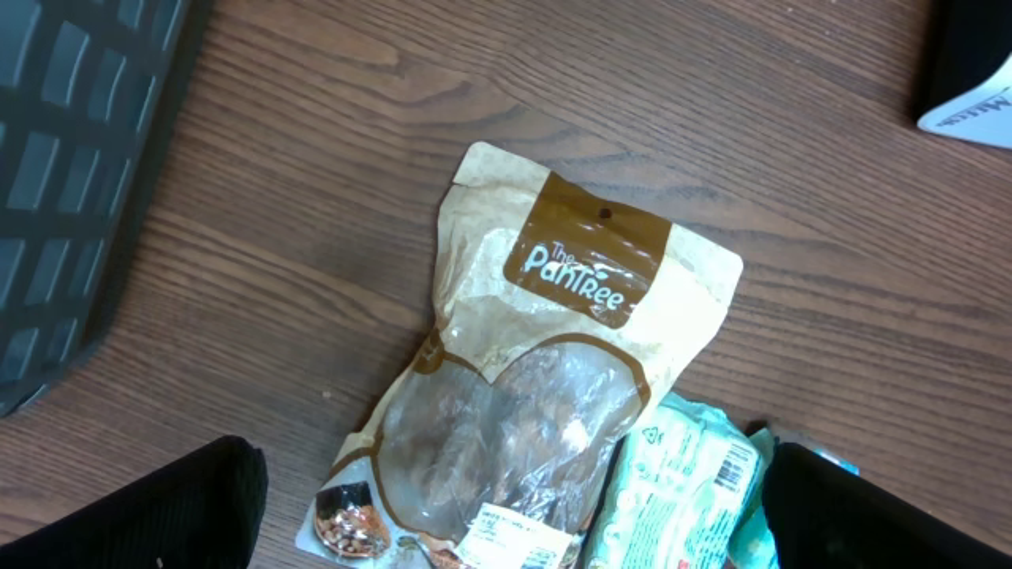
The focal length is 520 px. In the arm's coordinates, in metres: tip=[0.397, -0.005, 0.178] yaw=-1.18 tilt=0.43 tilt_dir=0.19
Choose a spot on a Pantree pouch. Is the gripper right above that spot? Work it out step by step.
Pantree pouch: pixel (585, 290)
Where the gripper would land: (475, 346)
Gap right in the image ≈ 0.054 m
Gap up in the image ≈ 0.026 m
Image right, in the arm's axes = (cos(yaw), sin(yaw)) = (cos(-1.18), sin(-1.18)) = (0.381, -0.925)
Image up, in the arm's axes = (-sin(yaw), cos(yaw)) = (0.925, 0.381)
Move = gap right * image right + gap up * image up = 0.054 * (0.381, -0.925) + 0.026 * (0.925, 0.381) = (0.045, -0.040) m
Goal = tip + move = (0.397, -0.005) + (0.045, -0.040) = (0.442, -0.045) m
Distance to move = sqrt(0.045^2 + (-0.040)^2) = 0.060 m
Lined up (within 0.02 m)? 0.060 >= 0.02, so no
